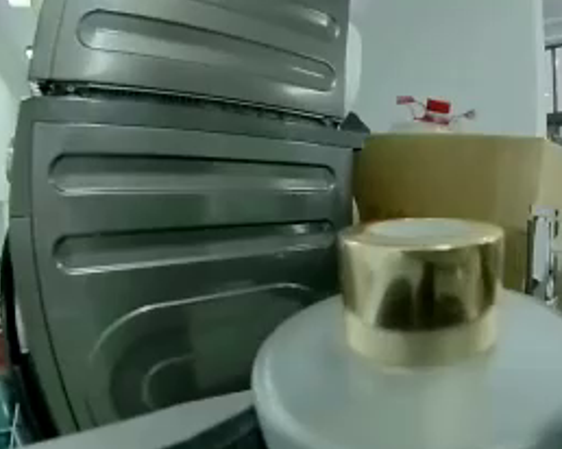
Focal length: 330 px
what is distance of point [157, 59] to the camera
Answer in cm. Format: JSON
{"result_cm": 42.3}

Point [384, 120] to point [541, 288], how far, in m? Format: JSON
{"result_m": 1.243}

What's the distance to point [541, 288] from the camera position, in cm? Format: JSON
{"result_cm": 41.4}

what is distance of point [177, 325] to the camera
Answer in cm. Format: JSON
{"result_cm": 47.0}

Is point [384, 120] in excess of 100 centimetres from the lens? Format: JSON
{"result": true}

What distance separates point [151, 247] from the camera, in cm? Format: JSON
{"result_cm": 44.8}

